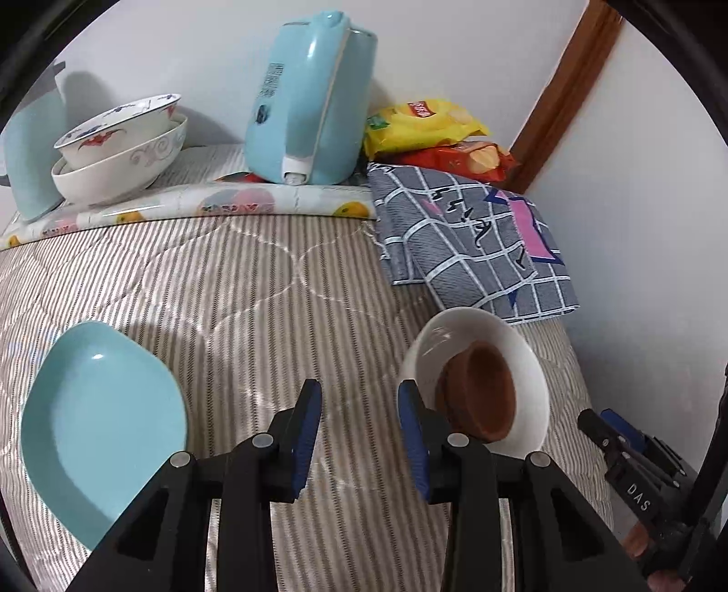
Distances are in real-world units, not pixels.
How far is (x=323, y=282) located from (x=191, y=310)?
0.117m

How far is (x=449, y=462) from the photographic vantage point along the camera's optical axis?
0.071 meters

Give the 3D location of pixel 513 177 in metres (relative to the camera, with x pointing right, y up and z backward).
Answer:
(0.327, 0.297, -0.476)

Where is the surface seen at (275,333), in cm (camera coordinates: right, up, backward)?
(-6.4, -1.2, -20.7)

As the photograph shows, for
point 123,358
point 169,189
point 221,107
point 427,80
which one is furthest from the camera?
point 427,80

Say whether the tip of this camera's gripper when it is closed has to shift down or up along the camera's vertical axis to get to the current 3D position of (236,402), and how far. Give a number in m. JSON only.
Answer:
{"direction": "down", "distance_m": 0.024}

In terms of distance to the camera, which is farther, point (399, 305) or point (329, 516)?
point (399, 305)

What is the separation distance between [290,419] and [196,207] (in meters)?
0.244

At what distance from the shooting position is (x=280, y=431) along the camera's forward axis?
0.275ft

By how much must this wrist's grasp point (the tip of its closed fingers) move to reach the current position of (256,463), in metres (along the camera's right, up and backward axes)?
(-0.028, -0.006, 0.065)

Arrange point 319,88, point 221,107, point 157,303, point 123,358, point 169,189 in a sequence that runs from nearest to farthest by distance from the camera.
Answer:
point 123,358, point 319,88, point 157,303, point 169,189, point 221,107

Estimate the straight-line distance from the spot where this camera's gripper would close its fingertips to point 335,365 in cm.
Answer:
7.9

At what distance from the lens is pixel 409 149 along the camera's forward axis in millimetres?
323

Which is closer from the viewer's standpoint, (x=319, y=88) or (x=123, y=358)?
(x=123, y=358)

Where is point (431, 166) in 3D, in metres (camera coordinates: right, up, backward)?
(0.096, 0.200, -0.325)

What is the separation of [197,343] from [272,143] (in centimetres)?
21.3

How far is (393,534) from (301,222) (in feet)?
0.962

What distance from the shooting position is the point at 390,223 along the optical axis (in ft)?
0.845

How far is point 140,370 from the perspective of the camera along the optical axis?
0.137 m

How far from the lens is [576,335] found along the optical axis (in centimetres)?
39.8

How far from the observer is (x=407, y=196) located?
0.241 meters

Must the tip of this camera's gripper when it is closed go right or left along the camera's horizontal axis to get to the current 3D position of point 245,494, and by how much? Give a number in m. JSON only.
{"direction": "left", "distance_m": 0.028}

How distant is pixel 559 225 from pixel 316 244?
1.516ft

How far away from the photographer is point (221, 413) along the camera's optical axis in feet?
0.542

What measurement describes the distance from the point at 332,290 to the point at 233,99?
0.337 m

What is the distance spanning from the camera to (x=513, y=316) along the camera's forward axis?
28.6 centimetres

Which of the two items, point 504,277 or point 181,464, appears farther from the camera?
point 504,277
